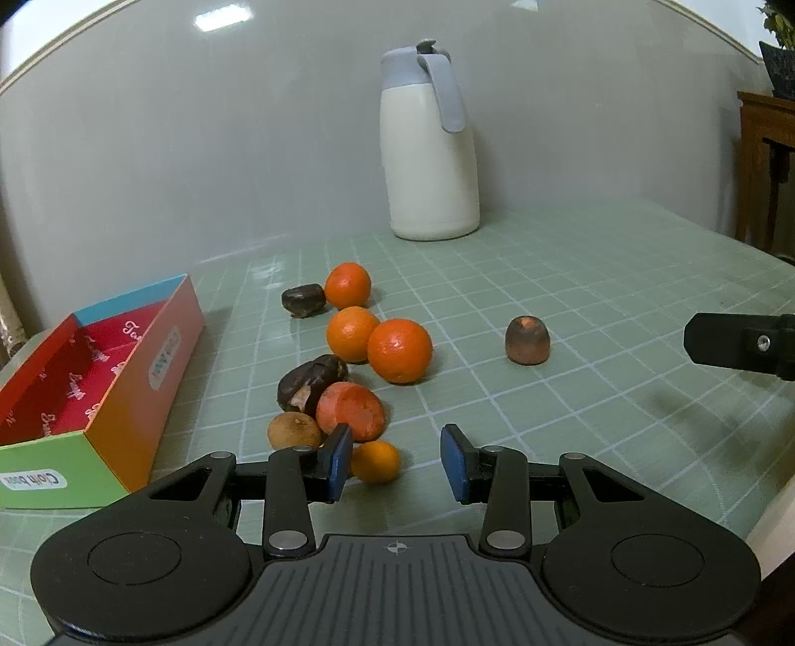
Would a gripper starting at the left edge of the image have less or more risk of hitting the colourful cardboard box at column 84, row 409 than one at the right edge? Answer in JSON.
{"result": "more"}
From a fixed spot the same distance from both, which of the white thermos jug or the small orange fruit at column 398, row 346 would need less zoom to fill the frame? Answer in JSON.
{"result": "the white thermos jug"}
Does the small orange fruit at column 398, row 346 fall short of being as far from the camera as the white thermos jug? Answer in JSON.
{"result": "yes"}
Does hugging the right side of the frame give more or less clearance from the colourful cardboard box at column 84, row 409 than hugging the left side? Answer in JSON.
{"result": "more"}
